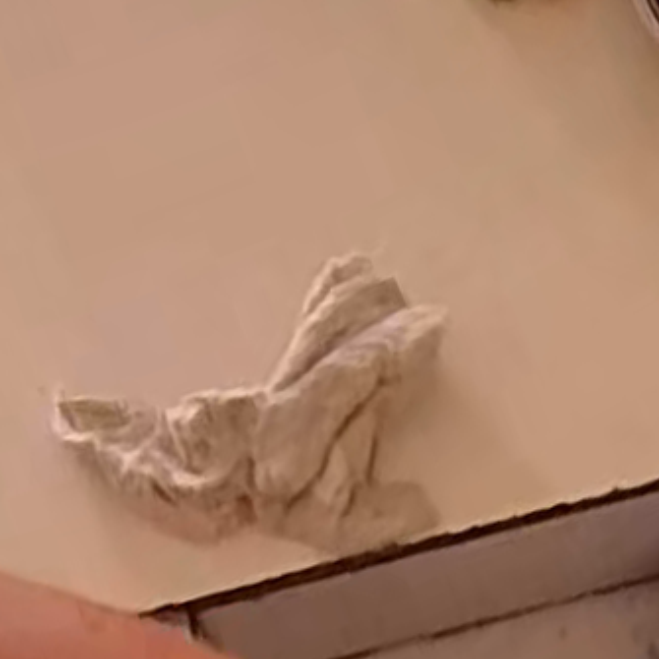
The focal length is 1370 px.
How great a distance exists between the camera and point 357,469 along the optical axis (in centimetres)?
66.6

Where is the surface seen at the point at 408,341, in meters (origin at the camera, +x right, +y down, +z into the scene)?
(0.038, 0.006, 0.662)

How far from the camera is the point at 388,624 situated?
2.519 ft

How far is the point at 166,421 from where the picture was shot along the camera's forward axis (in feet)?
2.208

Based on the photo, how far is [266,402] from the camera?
2.203 feet

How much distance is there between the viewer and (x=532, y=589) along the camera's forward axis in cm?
76.4

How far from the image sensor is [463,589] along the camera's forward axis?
76.2cm

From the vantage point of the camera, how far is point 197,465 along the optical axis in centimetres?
65.3

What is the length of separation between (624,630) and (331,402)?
0.228 m

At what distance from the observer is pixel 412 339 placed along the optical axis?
2.172 feet

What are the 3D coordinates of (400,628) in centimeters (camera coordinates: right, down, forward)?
(4.0, 16.6, 76.8)

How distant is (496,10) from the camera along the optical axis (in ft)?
2.821

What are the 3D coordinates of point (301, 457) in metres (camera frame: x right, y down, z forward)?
(-0.013, 0.061, 0.663)
